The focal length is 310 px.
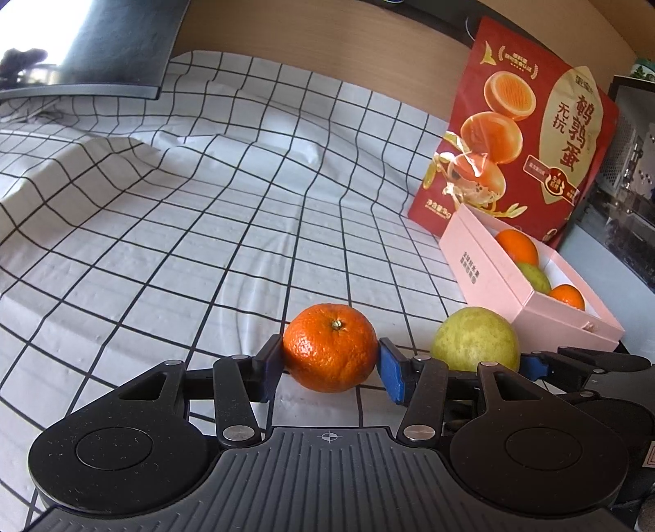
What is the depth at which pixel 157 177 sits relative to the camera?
0.306 m

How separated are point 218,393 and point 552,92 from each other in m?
0.498

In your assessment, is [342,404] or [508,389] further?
[342,404]

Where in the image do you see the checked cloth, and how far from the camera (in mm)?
(205, 246), 232 mm

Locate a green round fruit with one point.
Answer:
(475, 340)

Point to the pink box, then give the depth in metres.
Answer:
[487,278], 0.265 metres

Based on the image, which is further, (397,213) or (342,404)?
(397,213)

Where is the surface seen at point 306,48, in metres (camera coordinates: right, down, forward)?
(-0.032, -0.327, 0.367)

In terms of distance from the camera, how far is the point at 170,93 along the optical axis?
343 millimetres

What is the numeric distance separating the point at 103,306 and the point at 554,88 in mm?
554

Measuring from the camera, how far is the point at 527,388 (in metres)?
0.071

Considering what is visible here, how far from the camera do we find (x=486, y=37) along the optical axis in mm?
292

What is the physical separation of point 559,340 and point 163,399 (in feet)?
0.989

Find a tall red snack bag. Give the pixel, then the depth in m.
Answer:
(528,131), 0.321 m

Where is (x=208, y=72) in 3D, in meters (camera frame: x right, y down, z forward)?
(-0.183, -0.300, 0.370)

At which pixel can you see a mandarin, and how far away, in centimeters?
[330, 352], 12.6 centimeters

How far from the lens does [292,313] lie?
20.1 centimetres

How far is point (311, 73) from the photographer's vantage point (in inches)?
15.25

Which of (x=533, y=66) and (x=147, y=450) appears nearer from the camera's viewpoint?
(x=147, y=450)

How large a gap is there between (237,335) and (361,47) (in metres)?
0.429

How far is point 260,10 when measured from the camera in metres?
0.327

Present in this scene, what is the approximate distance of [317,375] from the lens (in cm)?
12.6
